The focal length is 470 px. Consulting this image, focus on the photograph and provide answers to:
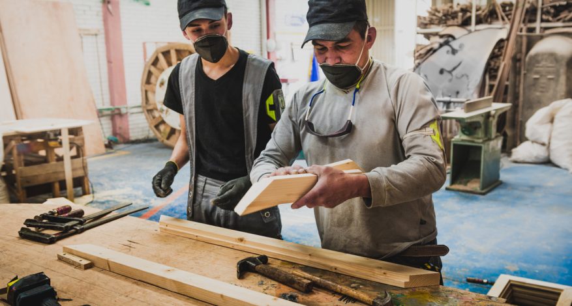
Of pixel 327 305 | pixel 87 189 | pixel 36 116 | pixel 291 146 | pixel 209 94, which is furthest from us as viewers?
pixel 36 116

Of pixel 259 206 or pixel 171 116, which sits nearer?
pixel 259 206

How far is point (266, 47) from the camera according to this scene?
1202 centimetres

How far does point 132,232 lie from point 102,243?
0.50 feet

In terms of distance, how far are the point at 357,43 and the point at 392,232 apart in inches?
26.6

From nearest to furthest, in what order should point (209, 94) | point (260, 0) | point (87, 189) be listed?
point (209, 94) → point (87, 189) → point (260, 0)

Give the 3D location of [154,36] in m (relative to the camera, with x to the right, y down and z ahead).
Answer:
(-2.83, -2.51, 10.05)

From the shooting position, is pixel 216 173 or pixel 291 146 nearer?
pixel 291 146

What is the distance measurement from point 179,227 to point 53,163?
440cm

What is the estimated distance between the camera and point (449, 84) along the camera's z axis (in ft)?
27.8

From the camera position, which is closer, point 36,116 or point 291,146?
point 291,146

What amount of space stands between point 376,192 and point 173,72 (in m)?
1.48

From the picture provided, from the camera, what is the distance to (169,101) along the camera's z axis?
8.19 ft

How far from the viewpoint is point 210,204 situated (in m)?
2.31

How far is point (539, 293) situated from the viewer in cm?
256

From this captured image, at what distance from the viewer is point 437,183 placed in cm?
148

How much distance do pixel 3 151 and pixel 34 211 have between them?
3415mm

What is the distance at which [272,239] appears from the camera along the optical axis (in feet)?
5.95

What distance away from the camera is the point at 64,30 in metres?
8.09

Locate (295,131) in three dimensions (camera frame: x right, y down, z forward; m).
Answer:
(0.04, -0.09, 1.85)

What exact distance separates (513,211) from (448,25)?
4.87m

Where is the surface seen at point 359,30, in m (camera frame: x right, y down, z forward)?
(0.26, -0.43, 1.65)

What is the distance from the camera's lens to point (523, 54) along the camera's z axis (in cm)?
807
